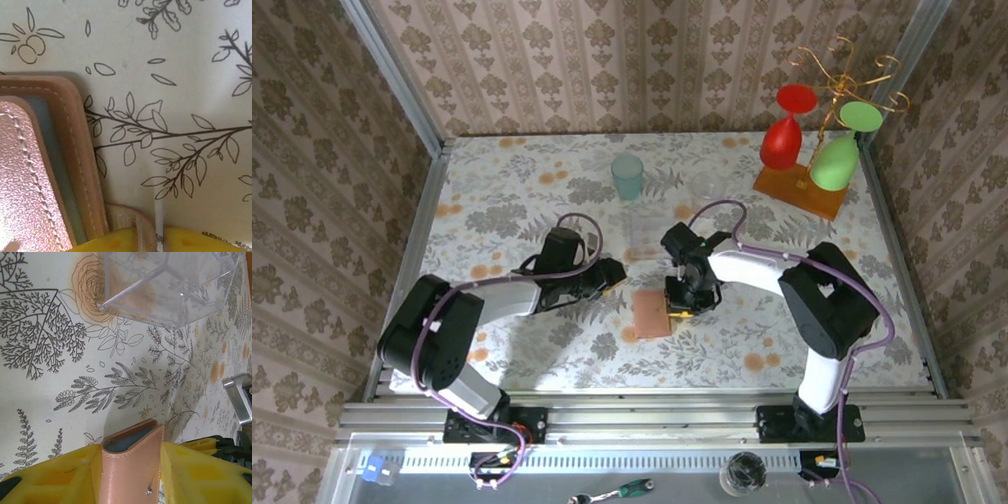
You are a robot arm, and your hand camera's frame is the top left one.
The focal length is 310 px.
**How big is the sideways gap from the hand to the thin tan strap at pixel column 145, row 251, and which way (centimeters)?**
Left: 0.2 cm

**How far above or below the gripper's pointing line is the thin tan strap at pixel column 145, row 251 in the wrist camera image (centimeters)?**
Down: 0.1 cm

